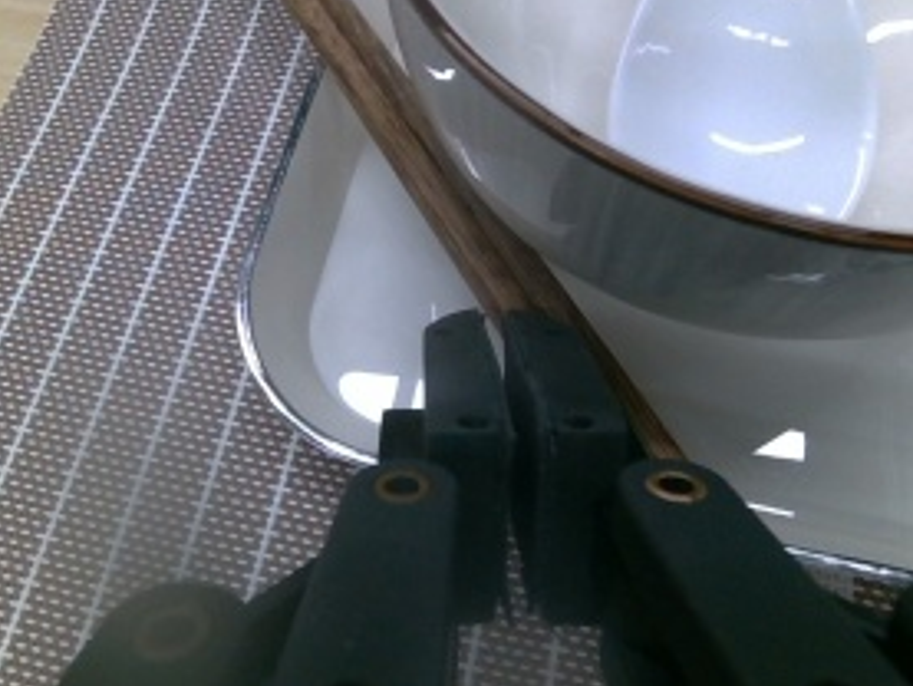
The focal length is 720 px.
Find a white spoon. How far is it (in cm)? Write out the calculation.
Position in the image: (743, 70)
Edge pixels: (632, 35), (871, 83)
Size in pixels = sqrt((871 - 632)**2 + (83 - 35)**2) = 244 px
Real size ~ 4.0 cm
Distance = focal length * real size / size in pixels = 720 * 4.0 / 244 = 11.8 cm
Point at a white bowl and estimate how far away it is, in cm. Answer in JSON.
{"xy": [657, 202], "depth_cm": 7.1}
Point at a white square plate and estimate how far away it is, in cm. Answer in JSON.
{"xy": [351, 301], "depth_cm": 13.8}
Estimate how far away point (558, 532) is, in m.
0.076
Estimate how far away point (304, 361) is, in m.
0.130
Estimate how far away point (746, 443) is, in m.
0.125
